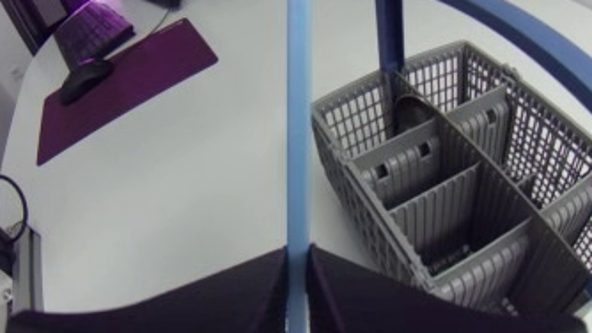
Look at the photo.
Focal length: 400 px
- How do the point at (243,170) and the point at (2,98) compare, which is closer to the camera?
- The point at (243,170).
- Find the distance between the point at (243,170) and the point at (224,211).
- 55 mm.
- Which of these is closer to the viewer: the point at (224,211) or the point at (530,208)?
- The point at (530,208).
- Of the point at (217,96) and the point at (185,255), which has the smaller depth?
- The point at (185,255).
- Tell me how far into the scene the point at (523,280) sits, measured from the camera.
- 220 mm.
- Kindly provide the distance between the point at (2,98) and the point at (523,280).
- 2844 mm.
